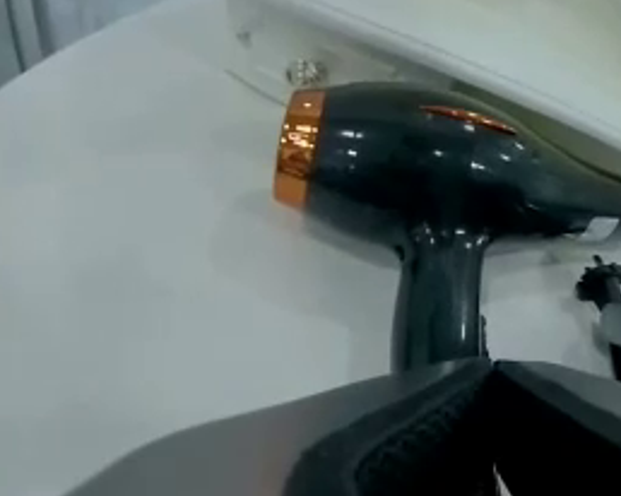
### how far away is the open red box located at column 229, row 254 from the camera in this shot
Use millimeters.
I can't spot any open red box.

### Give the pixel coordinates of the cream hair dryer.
No cream hair dryer in view, so I can't say.

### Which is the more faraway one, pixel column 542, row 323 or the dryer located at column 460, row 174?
Pixel column 542, row 323

